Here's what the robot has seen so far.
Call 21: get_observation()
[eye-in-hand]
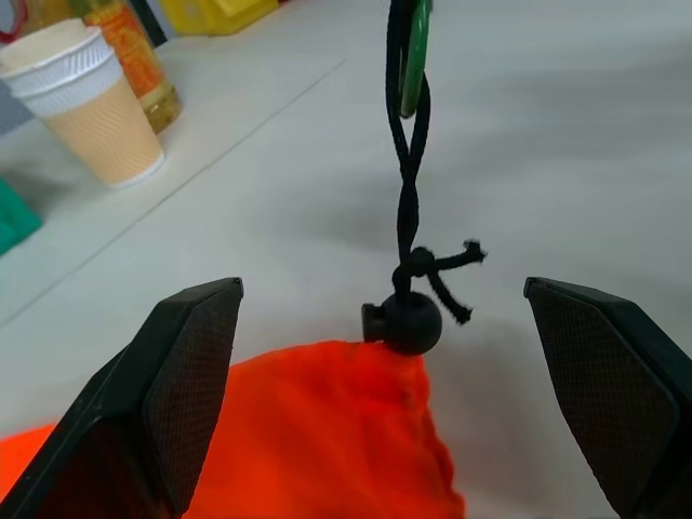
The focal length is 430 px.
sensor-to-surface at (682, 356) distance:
0.064 m
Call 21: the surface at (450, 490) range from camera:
0.118 m
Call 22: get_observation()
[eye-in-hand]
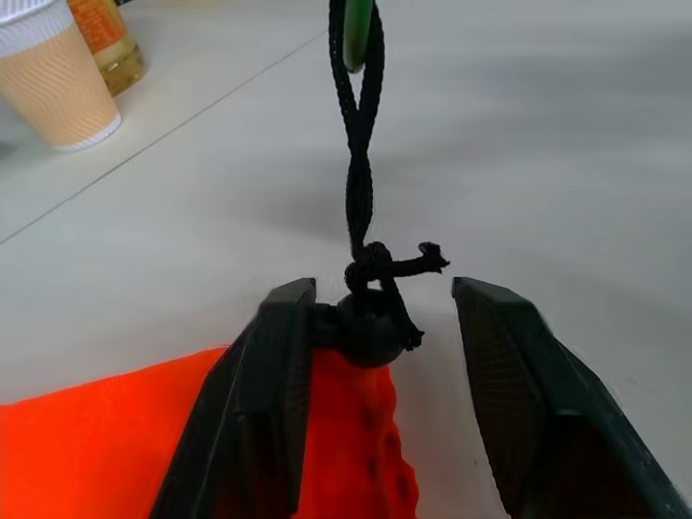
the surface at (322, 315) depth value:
0.099 m
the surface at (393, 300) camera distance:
0.094 m
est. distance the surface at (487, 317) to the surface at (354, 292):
0.029 m
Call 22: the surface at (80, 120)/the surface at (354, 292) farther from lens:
the surface at (80, 120)
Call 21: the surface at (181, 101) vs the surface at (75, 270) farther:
the surface at (181, 101)
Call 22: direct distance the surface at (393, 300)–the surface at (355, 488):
0.045 m
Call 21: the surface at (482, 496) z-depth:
0.117 m
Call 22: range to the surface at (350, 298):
0.095 m
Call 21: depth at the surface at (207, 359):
0.077 m
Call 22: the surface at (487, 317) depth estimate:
0.082 m
